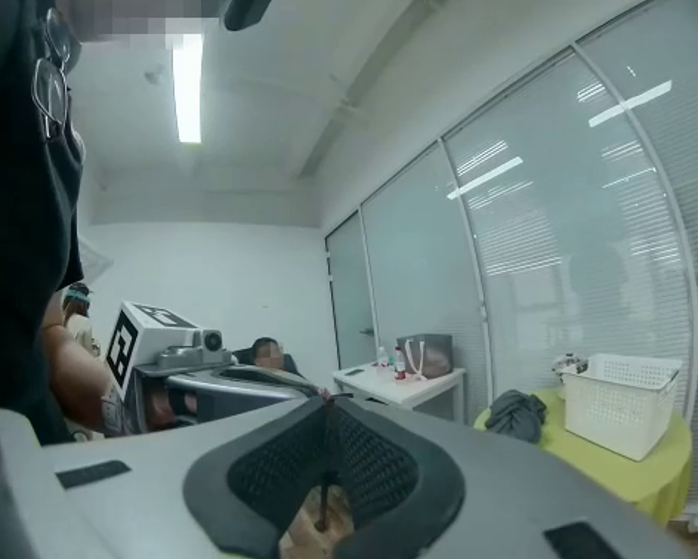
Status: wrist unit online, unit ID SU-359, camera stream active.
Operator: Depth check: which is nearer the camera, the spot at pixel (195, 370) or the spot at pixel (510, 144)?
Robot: the spot at pixel (195, 370)
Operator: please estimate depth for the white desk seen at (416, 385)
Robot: approximately 4.0 feet
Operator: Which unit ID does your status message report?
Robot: The status message reports unit ID SU-359.
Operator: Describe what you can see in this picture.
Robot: A wide-angle view over a grey gripper with dark textured jaws shows an office-like room with people on the left, a white table with a bag and bottles, a cloth-covered table holding a basket, and a glass partition along the right.
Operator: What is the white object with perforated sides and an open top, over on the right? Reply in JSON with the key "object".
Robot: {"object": "basket"}
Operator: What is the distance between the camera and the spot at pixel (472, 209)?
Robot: approximately 4.4 feet
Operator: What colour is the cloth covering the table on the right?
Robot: The cloth is yellow-green.
